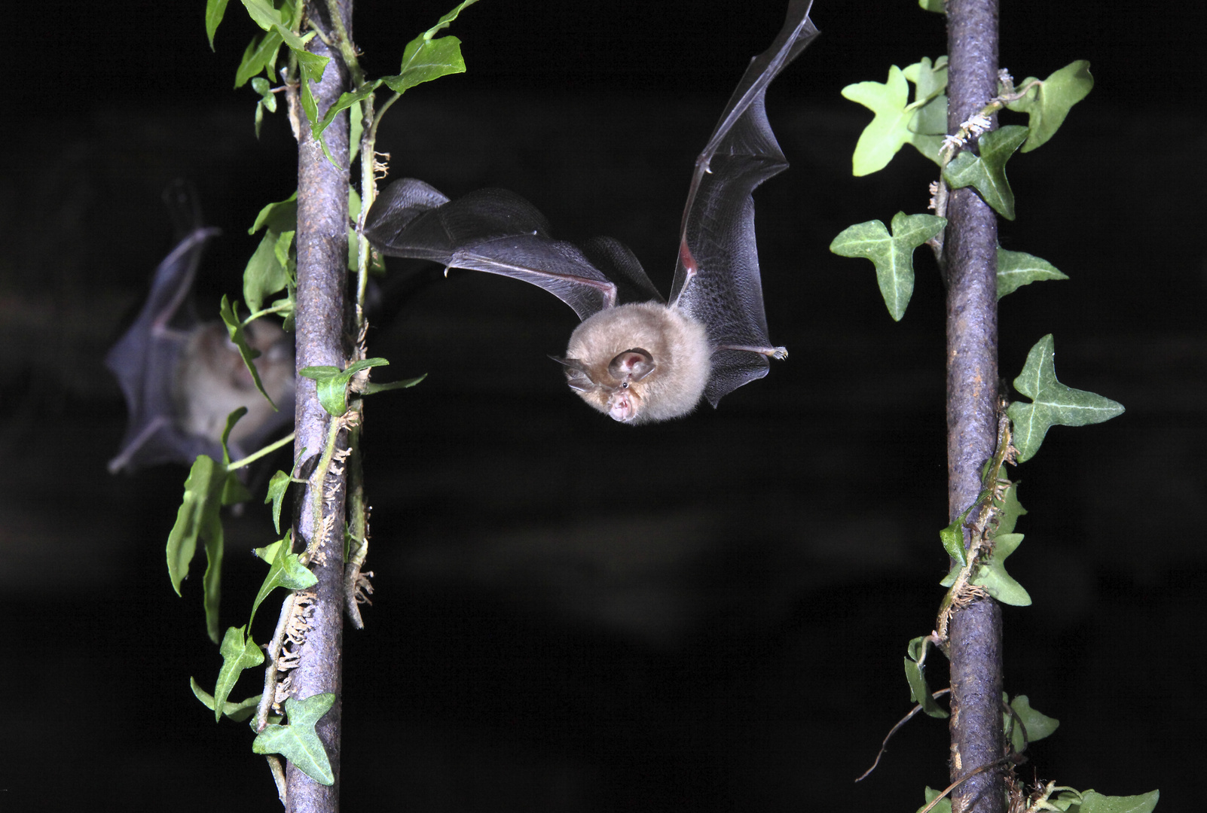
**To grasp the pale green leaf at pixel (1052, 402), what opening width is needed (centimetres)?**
Approx. 3.4 cm

